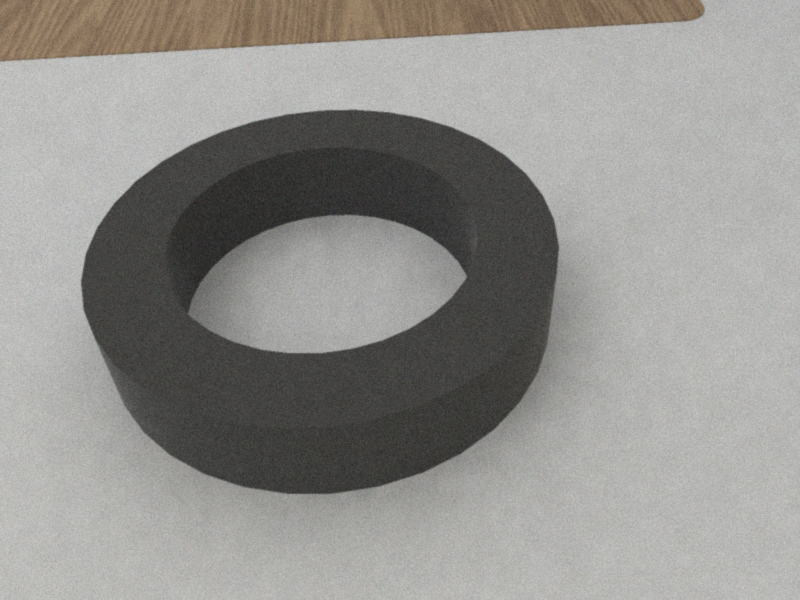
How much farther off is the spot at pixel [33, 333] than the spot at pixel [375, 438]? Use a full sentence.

Along the optical axis, the spot at pixel [33, 333] is offset behind the spot at pixel [375, 438] by 4.9 cm.

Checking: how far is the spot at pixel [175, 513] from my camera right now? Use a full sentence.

The camera sees the spot at pixel [175, 513] at a depth of 17.5 cm.

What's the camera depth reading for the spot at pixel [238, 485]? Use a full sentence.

The camera's distance to the spot at pixel [238, 485] comes out to 18.0 cm.

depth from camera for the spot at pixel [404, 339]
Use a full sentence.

Seen from the camera, the spot at pixel [404, 339] lies at a depth of 17.6 cm.

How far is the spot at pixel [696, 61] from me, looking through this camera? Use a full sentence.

The range from the camera to the spot at pixel [696, 61] is 30.1 cm.

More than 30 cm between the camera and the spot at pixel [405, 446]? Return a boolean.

false

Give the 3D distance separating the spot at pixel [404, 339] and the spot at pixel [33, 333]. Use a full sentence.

The segment joining the spot at pixel [404, 339] and the spot at pixel [33, 333] has a length of 10.4 cm.

